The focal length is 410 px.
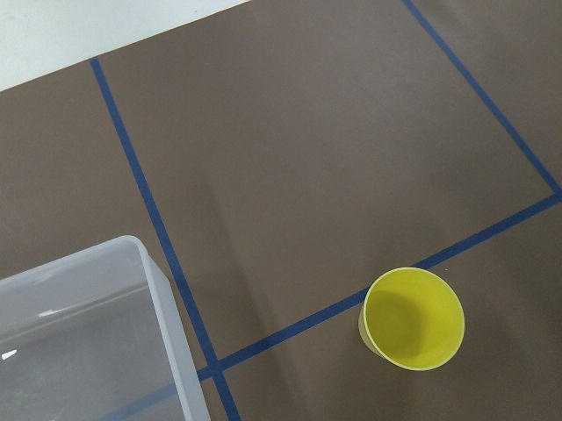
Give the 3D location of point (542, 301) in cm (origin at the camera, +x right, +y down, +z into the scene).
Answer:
(25.3, 8.6, 39.5)

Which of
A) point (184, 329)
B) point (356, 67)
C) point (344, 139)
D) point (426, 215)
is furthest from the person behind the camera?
point (356, 67)

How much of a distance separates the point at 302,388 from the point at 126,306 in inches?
7.29

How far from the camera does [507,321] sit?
0.388 metres

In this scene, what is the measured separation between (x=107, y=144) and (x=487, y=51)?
0.469m

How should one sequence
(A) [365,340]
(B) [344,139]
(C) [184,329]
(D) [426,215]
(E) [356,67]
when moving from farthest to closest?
(E) [356,67] → (B) [344,139] → (D) [426,215] → (C) [184,329] → (A) [365,340]

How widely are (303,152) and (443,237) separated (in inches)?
6.83

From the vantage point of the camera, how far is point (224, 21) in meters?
0.523

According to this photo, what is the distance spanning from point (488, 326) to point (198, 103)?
389mm

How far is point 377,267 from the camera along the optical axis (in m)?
0.408

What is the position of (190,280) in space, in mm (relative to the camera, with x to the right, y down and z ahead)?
(-91, 67, 406)

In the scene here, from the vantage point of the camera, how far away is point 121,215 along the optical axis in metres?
0.431

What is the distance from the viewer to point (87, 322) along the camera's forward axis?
0.391m

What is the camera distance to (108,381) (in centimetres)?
37.2

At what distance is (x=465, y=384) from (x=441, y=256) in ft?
0.393

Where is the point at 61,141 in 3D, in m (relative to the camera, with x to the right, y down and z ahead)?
(-0.249, -0.081, 0.463)

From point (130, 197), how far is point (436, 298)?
32.0 cm

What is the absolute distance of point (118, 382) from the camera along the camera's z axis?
1.219ft

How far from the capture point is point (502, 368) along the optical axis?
1.225 feet

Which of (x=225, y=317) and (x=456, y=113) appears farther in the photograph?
(x=456, y=113)

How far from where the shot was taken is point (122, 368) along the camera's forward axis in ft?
1.232

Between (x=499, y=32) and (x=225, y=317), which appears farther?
(x=499, y=32)

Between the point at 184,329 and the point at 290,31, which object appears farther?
the point at 290,31
